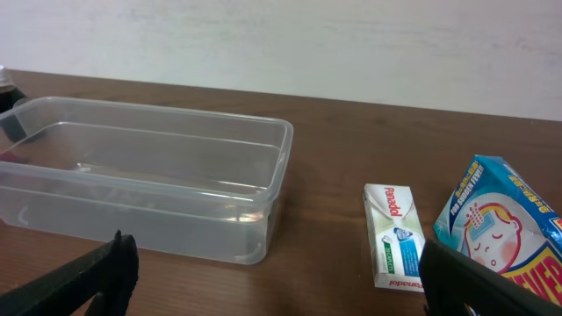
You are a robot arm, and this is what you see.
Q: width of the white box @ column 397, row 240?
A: 5.0 centimetres
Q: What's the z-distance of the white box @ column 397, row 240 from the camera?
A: 27.1 centimetres
